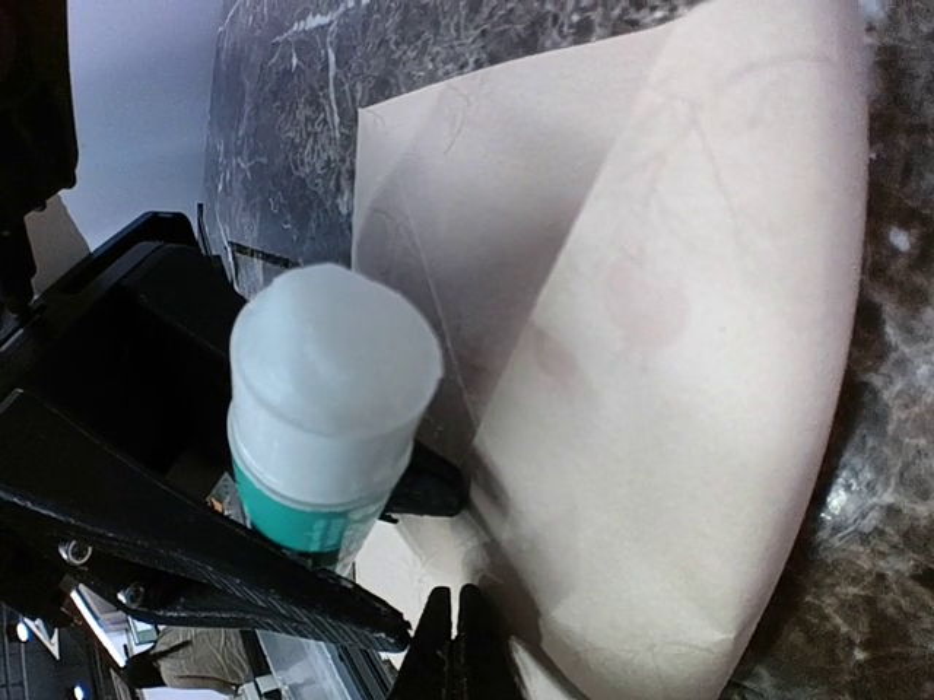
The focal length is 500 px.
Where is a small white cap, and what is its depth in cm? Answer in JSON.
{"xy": [336, 360], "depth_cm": 4.3}
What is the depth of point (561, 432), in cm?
6.8
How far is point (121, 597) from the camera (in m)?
0.08
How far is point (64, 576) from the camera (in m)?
0.09
